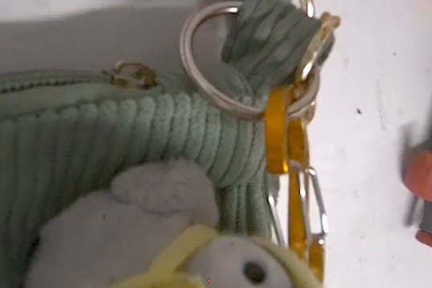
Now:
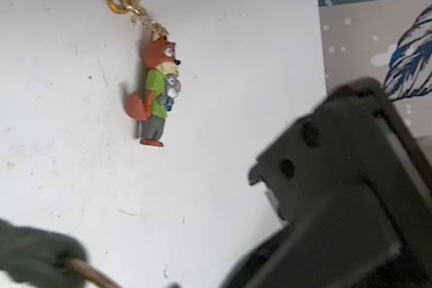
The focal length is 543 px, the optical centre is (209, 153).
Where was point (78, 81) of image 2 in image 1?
[338, 117]
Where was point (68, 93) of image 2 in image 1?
[318, 140]
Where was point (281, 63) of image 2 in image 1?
out of view
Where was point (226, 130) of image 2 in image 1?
out of view
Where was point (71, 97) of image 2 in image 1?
[321, 148]
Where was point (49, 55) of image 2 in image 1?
hidden
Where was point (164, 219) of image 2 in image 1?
out of view
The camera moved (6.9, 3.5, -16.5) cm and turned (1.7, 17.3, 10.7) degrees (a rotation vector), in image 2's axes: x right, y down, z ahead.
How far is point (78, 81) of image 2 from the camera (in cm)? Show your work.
In image 1: (338, 117)
Lens distortion: small, but non-square pixels can throw off triangulation
Depth by eye ≈ 34.6 cm
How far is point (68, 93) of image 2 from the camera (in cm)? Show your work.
In image 1: (318, 140)
Lens distortion: small
With the camera's turn undone = (318, 140) rotated by (-1.7, -17.3, -10.7) degrees = (151, 152)
Parallax in x = 151 − 68 = 83 px
Pixels from centre = 151 − 209 = -58 px
Depth = (focal length × move right − pixels from centre × move ahead) / parallax = (543 × 6.9 − (-58) × (-16.5)) / 83 = (3746.7 − 957) / 83 = 2789.7 / 83 = 33.6 cm
